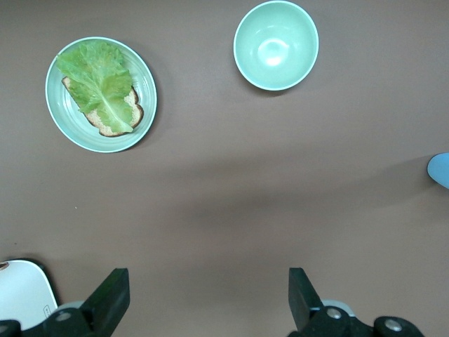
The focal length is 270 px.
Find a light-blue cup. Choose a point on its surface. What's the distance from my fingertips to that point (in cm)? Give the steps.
Where the fingertips would meet: pixel (209, 274), depth ≈ 16.4 cm
Light-blue cup: pixel (276, 35), depth ≈ 46.3 cm
Forward = object depth - fingertip depth = 46.3 - 16.4 = 29.9 cm
Right of the fingertips ≈ 9.6 cm
Down from the fingertips ≈ -29.5 cm
Straight-line distance = √(forward² + right² + down²) = √(29.9² + 9.6² + (-29.5)²) = 43.1 cm
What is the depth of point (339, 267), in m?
0.565
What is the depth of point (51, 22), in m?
0.479
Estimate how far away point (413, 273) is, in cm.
56.5
